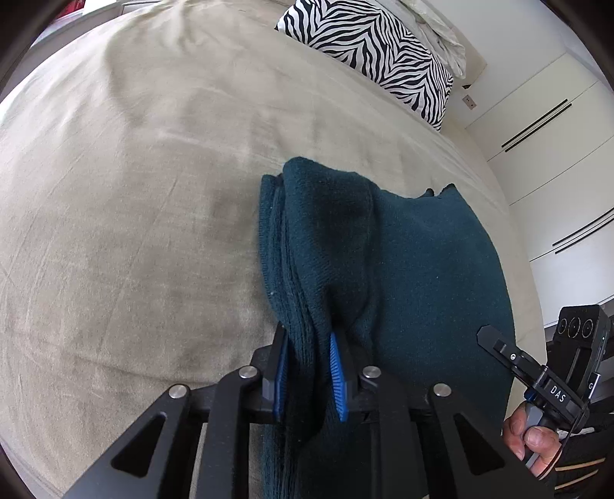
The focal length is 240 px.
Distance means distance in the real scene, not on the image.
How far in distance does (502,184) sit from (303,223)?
214.0 cm

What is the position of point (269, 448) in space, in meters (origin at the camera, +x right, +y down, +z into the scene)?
(-0.017, 0.086, 0.086)

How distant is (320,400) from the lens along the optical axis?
10.3 centimetres

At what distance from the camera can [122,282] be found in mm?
89

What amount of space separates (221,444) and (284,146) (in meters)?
0.203

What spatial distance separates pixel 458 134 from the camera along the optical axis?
2.433ft

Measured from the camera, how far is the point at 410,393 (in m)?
0.070

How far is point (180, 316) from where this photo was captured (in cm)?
10.1

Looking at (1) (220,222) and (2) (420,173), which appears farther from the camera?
(2) (420,173)

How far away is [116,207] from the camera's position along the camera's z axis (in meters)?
0.096

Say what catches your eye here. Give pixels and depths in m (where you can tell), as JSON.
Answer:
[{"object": "beige bed sheet", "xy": [134, 192], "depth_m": 0.105}, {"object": "dark teal knit garment", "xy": [403, 250], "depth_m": 0.163}, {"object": "zebra-print pillow", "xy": [376, 50]}]

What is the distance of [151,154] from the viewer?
11.6 cm

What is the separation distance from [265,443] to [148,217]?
0.132 meters

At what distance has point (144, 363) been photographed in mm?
83

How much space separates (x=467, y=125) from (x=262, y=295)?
8.262ft

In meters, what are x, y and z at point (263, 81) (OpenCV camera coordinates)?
(-0.051, -0.216, 0.212)

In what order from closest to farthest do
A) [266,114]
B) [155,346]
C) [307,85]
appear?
[155,346], [266,114], [307,85]

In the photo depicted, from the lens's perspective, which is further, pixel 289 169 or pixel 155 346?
pixel 289 169
